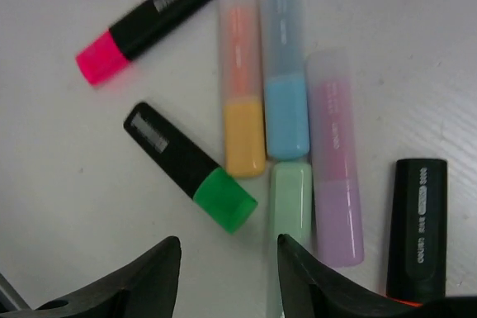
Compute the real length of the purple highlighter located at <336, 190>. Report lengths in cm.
12.1 centimeters
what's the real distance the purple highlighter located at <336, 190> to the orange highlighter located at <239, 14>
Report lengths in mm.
116 millimeters
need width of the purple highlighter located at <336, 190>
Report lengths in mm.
22 millimeters
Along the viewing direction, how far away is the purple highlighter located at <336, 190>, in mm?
172 millimeters
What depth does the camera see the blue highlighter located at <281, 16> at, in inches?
7.2 inches
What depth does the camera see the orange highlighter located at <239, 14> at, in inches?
7.4 inches
